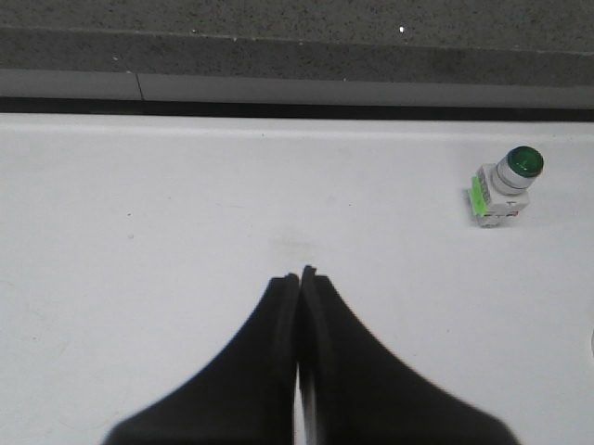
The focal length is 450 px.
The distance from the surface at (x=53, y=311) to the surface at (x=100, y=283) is 3.5 cm.
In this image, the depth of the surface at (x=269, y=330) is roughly 9.1 cm.
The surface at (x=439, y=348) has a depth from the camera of 33.6 cm.
